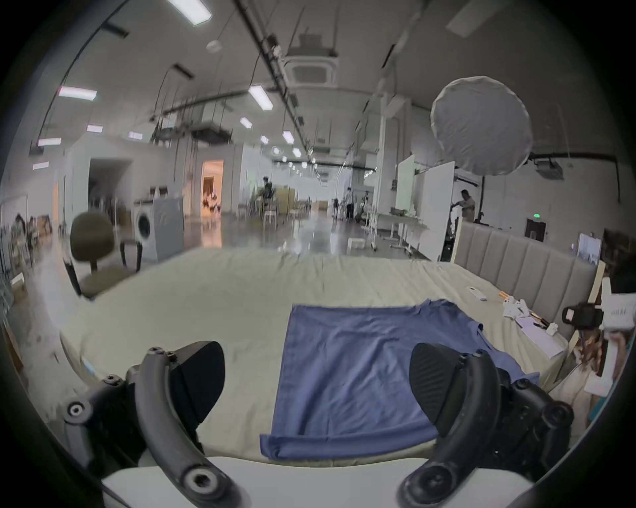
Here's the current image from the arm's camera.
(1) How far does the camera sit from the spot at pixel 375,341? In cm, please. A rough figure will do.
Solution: The z-distance from the camera to the spot at pixel 375,341 is 46cm.
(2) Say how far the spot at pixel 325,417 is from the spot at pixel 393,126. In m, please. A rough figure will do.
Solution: The estimated distance from the spot at pixel 393,126 to the spot at pixel 325,417 is 7.39m.
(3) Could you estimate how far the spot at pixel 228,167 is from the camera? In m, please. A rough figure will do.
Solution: The spot at pixel 228,167 lies at roughly 6.42m from the camera.
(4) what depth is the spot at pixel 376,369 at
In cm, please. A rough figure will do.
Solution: From the viewpoint of this photo, the spot at pixel 376,369 is 36cm away.
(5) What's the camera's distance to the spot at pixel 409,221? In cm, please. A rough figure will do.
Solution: The spot at pixel 409,221 sits 342cm from the camera.
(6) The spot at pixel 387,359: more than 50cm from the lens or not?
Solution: nope
